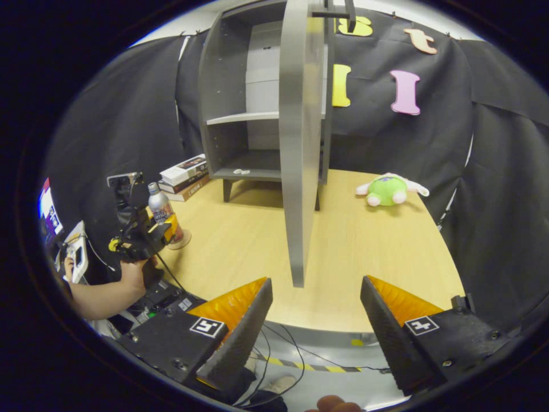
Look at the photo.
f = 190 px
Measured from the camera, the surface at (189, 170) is 25.4 in away.
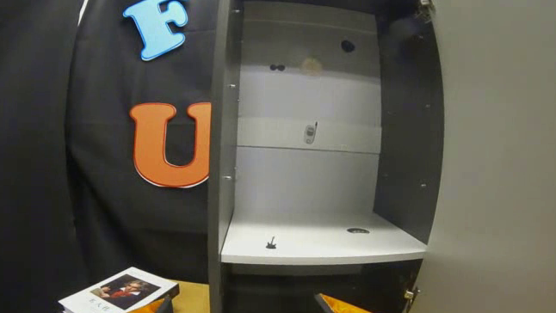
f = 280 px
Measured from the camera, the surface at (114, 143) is 29.5 in away.
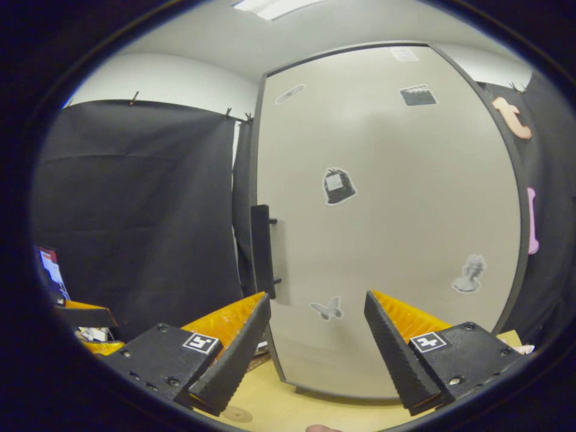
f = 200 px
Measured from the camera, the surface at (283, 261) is 11.1 in away.
